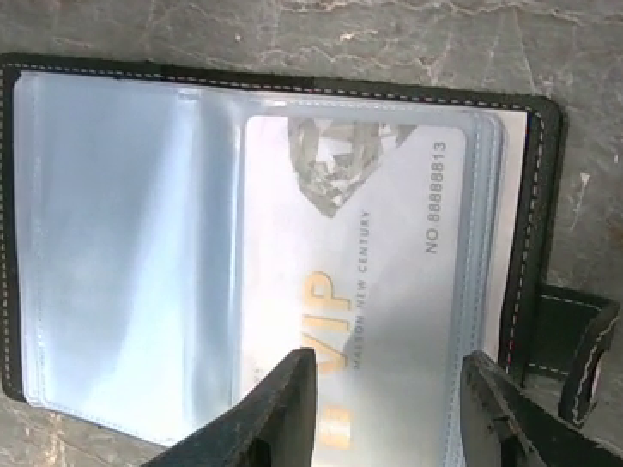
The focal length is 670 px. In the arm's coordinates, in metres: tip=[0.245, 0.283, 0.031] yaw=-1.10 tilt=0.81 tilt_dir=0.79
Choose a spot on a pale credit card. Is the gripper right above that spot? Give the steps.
Pale credit card: at (354, 242)
Where the gripper would land: (401, 354)
Error right in the image ≈ -0.011 m
Error up in the image ≈ 0.027 m
Image right, in the arm's axes = (cos(yaw), sin(yaw)) = (cos(-1.10), sin(-1.10)) = (0.454, -0.891)
Image up, in the arm's axes = (-sin(yaw), cos(yaw)) = (0.891, 0.454)
Move = error right × image right + error up × image up = -0.011 × (0.454, -0.891) + 0.027 × (0.891, 0.454) = (0.019, 0.022) m
Goal = tip + move = (0.245, 0.283) + (0.019, 0.022) = (0.264, 0.305) m
Distance to move = √(0.019² + 0.022²) = 0.029 m
Lined up (within 0.02 m)? 0.029 ≥ 0.02, so no
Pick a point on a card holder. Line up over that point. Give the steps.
Card holder: at (201, 224)
Where the gripper would land: (401, 354)
Error right in the image ≈ -0.053 m
Error up in the image ≈ 0.031 m
Image right, in the arm's axes = (cos(yaw), sin(yaw)) = (cos(-1.10), sin(-1.10)) = (0.454, -0.891)
Image up, in the arm's axes = (-sin(yaw), cos(yaw)) = (0.891, 0.454)
Move = error right × image right + error up × image up = -0.053 × (0.454, -0.891) + 0.031 × (0.891, 0.454) = (0.004, 0.061) m
Goal = tip + move = (0.245, 0.283) + (0.004, 0.061) = (0.249, 0.344) m
Distance to move = √(0.004² + 0.061²) = 0.061 m
Already lined up (within 0.02 m)? 0.061 ≥ 0.02, so no
